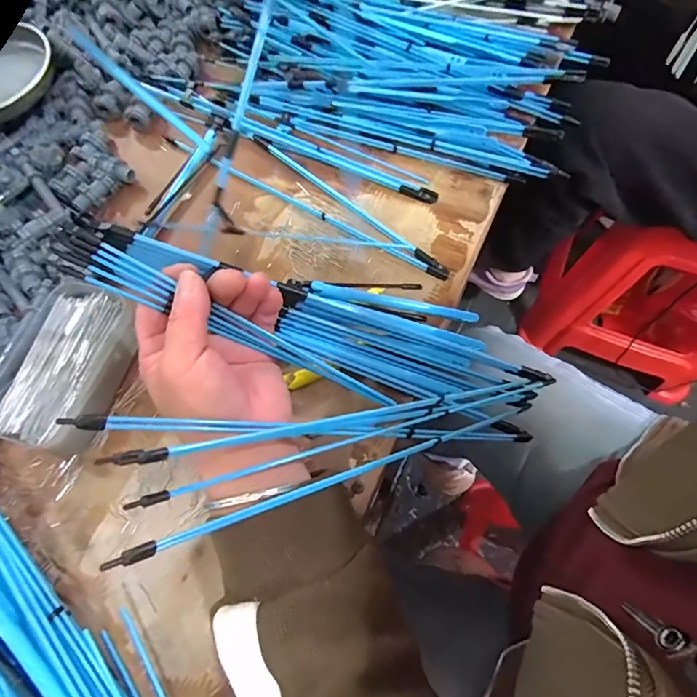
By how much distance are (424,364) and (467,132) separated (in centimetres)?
22.8

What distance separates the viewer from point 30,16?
0.475 metres

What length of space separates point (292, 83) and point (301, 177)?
10.1cm

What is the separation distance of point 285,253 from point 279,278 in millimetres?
24

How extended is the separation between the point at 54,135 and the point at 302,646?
0.499 meters

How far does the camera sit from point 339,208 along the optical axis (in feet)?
1.333

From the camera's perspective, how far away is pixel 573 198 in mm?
595

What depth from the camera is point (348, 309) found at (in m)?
0.313

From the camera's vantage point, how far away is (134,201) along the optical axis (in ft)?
1.378

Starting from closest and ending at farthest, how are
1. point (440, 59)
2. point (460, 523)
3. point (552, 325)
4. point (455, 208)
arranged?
point (455, 208), point (440, 59), point (460, 523), point (552, 325)

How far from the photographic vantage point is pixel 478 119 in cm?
41.1

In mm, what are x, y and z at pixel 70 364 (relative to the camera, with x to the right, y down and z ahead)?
(-203, 12, 325)

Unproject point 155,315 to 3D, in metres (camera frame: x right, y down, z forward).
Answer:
(-0.114, -0.019, 0.261)

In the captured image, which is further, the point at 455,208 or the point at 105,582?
the point at 455,208

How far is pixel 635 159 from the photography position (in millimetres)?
545

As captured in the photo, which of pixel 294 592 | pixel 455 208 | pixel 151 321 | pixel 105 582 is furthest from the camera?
pixel 455 208

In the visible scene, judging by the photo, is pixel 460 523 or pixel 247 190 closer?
pixel 247 190

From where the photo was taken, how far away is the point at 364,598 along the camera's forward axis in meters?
0.231

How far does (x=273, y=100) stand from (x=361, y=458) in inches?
13.85

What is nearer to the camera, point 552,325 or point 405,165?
point 405,165

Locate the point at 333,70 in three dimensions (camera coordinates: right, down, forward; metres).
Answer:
(-0.015, -0.277, 0.443)

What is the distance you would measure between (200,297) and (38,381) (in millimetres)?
171

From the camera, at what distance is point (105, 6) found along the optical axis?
48.4 cm
